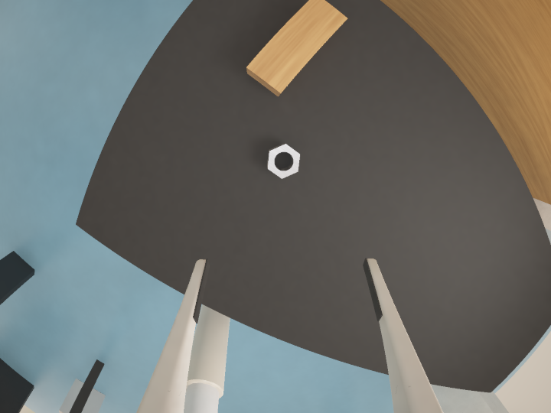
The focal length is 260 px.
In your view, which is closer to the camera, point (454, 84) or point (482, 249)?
point (454, 84)

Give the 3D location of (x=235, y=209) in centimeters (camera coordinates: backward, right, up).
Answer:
(-35.8, -5.5, -0.4)

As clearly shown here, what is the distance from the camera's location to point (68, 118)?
868 mm

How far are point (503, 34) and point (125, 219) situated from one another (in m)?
0.801

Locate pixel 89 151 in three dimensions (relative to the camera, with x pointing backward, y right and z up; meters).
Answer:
(-0.924, -0.803, 0.240)

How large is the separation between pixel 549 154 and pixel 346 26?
0.754 m

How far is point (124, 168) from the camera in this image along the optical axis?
0.328 meters

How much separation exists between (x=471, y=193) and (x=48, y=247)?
1724 mm

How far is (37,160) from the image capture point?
35.40 inches

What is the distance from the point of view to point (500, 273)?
45.4 cm

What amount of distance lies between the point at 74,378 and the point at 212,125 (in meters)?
2.400

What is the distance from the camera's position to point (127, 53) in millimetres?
822

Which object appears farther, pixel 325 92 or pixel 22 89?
pixel 22 89

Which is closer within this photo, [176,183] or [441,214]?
[176,183]

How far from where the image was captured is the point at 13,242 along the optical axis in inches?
39.51

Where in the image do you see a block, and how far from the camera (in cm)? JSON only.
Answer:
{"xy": [295, 45], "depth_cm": 26.8}

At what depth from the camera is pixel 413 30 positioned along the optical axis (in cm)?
29.6

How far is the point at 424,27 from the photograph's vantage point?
0.498 m

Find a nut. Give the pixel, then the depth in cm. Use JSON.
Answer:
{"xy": [288, 168], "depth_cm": 33.2}
